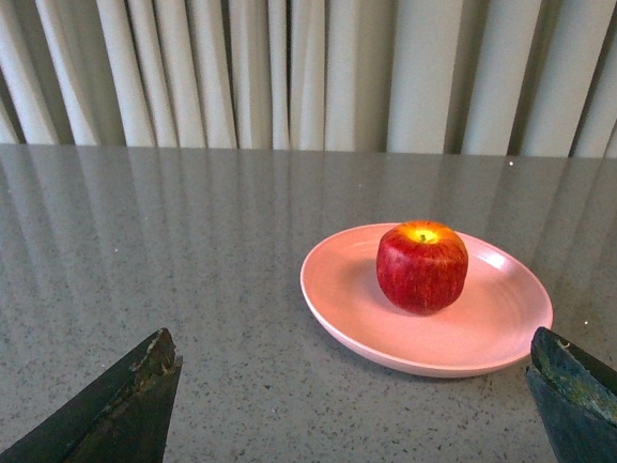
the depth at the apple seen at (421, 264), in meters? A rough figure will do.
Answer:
about 0.31 meters
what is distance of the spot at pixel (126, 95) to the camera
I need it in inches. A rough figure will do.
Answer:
about 27 inches
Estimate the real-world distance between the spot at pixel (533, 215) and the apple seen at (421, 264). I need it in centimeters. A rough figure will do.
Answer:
about 30 centimeters
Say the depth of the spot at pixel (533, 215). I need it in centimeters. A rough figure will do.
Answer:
about 53 centimeters
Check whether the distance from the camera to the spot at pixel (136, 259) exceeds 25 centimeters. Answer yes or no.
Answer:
yes
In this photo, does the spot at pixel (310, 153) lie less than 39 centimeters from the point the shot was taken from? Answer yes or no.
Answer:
no
